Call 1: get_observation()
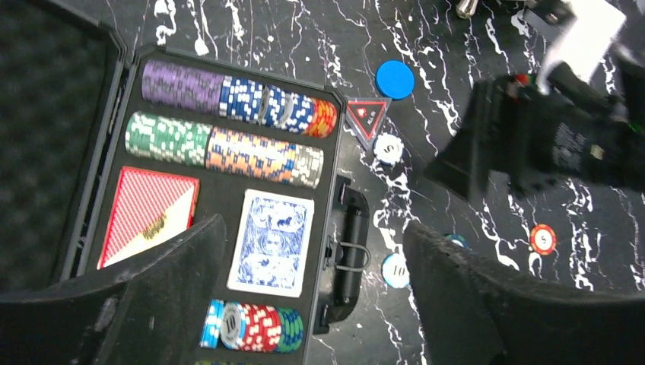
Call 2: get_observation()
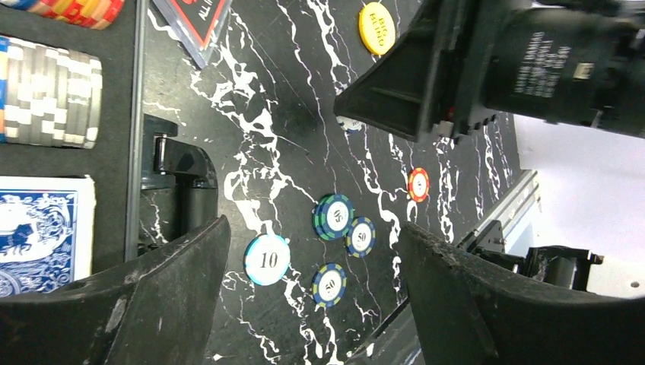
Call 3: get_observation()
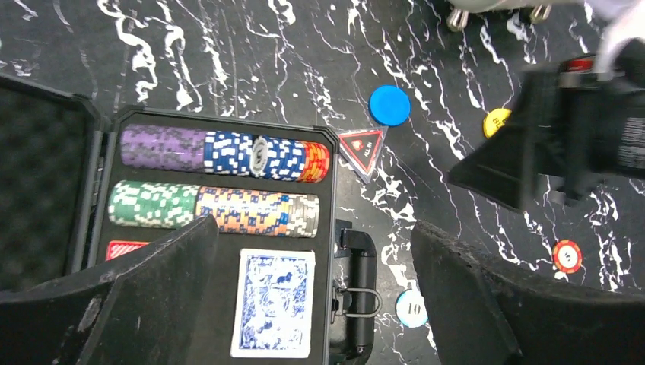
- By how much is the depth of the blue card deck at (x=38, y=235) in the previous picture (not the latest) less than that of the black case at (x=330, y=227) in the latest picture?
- 183 millimetres
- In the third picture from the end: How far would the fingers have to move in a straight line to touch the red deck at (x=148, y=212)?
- 194 millimetres
